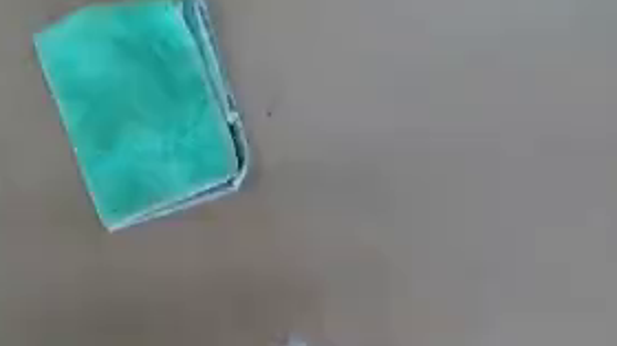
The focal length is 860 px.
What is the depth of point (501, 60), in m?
0.589
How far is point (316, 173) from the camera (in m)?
0.603
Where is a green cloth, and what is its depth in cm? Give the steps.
Pixel: (135, 78)
Endpoints: (113, 6), (176, 208)
Size in the image = √((176 − 113)² + (208 − 6)²) = 212 px
Physical size ≈ 14.5 cm
Distance from the camera = focal length × physical size / size in the image = 860 × 14.5 / 212 = 58.8 cm
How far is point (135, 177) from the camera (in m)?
0.594
